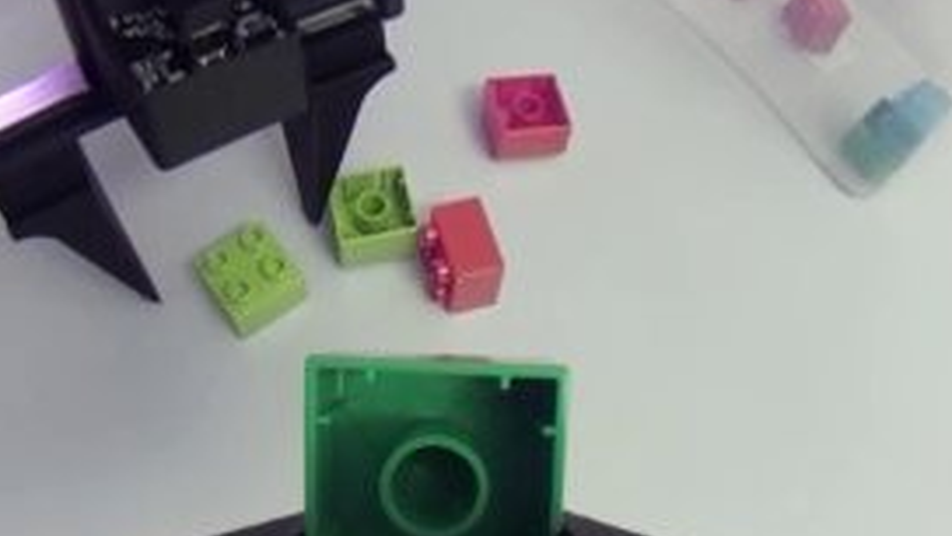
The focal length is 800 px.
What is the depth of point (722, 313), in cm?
32.0
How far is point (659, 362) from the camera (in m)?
0.309
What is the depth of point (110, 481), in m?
0.276
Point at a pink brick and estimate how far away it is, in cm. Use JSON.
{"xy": [817, 15], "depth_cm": 30.5}
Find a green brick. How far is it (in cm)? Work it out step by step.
Pixel: (439, 432)
Edge pixels: (306, 482), (561, 490)
Size in pixels = √((561 - 306)² + (490 - 482)²) = 255 px
Real size ≈ 3.2 cm
Depth = focal length × real size / size in pixels = 800 × 3.2 / 255 = 10.0 cm
